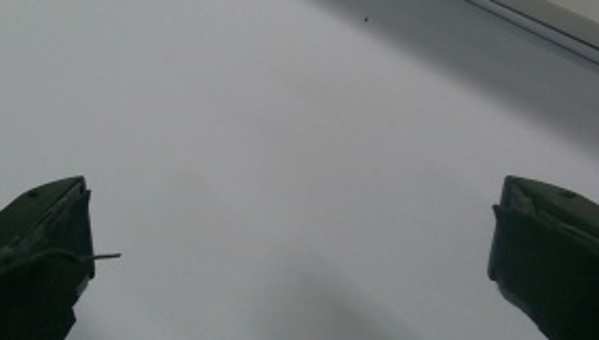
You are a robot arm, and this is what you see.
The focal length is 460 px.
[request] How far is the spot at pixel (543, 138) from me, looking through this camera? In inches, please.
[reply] approximately 7.2 in
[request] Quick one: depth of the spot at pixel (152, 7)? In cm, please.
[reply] approximately 22.4 cm
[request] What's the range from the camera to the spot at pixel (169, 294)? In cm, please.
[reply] approximately 14.7 cm
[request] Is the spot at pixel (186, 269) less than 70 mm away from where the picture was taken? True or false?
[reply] false
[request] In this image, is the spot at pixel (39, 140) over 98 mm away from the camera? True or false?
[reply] true
